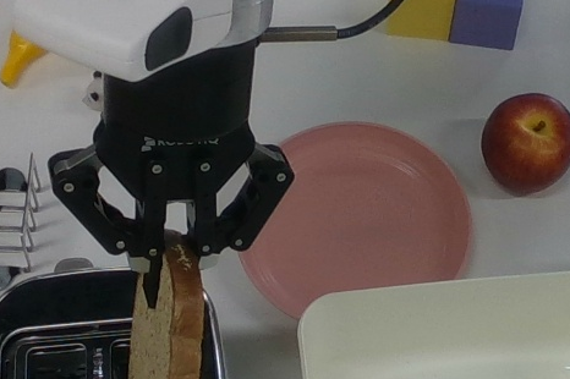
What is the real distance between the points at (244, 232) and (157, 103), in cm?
11.2
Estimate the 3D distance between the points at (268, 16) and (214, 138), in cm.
6.6
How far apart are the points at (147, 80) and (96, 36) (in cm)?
6.7
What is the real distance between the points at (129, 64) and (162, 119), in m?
0.074
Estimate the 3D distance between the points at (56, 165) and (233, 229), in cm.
10.1
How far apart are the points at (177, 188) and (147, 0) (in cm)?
14.1
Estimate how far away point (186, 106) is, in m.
0.526
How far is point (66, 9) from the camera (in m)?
0.459
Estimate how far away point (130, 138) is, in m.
0.557
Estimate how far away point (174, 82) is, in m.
0.517
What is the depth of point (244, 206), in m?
0.607
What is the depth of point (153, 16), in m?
0.458
